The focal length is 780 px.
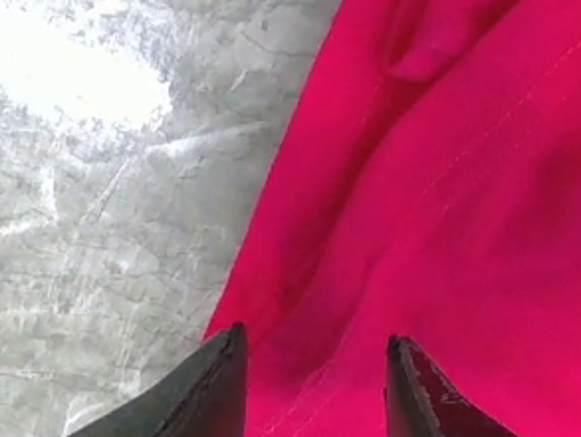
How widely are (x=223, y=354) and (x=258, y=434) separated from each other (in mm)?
69

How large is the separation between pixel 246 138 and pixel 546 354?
86 mm

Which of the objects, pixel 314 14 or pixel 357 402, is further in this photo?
pixel 357 402

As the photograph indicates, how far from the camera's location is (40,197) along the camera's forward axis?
0.547 ft

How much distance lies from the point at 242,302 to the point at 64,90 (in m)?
0.059

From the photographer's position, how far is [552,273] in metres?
0.170

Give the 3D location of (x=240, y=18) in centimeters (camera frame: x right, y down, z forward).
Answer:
(-0.9, -3.8, 15.1)

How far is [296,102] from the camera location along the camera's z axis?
0.520 feet

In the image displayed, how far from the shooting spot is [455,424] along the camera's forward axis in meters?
0.095

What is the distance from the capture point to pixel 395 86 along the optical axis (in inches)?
6.11

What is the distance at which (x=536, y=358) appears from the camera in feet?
0.586

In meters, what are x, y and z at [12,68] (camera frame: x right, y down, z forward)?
(-0.053, -0.029, 0.155)

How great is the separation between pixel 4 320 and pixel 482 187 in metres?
0.111

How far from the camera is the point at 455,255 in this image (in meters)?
0.168

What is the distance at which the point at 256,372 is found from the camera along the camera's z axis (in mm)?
181

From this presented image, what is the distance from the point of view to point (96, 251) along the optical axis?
0.173 metres

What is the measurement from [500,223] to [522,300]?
0.021 m

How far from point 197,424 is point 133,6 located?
0.084 metres

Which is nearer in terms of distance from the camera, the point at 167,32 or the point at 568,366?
the point at 167,32

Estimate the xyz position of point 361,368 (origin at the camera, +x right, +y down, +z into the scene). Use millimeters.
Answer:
(17, 35, 181)

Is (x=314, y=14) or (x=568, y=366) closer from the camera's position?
(x=314, y=14)
